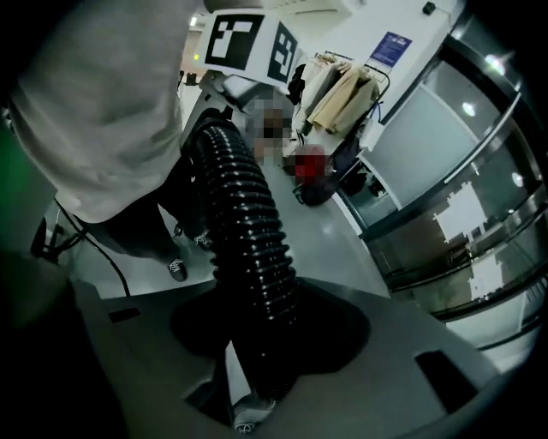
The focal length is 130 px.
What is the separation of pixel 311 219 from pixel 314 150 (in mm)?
818

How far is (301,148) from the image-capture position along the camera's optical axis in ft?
5.116

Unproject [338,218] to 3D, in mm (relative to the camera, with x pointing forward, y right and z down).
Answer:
(1687, 967, 48)

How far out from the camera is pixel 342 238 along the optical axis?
1.509 meters

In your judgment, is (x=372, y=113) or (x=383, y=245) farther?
(x=383, y=245)

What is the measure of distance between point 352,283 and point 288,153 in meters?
1.784

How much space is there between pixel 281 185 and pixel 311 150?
1.882 feet

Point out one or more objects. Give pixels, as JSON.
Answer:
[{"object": "ribbed hose", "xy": [249, 232]}]

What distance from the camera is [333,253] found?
1.342 m

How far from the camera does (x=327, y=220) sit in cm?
157.4

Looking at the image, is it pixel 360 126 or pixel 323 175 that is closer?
pixel 360 126

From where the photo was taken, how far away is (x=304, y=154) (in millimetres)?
1492

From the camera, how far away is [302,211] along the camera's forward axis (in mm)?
1498

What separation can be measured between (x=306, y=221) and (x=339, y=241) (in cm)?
51.5

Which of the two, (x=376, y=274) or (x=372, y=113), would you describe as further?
(x=376, y=274)

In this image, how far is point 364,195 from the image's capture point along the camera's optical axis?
1.587 metres

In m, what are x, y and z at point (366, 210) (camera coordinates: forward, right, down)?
(1.583, 1.378, -0.061)

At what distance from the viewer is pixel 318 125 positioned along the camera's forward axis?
1.063 meters
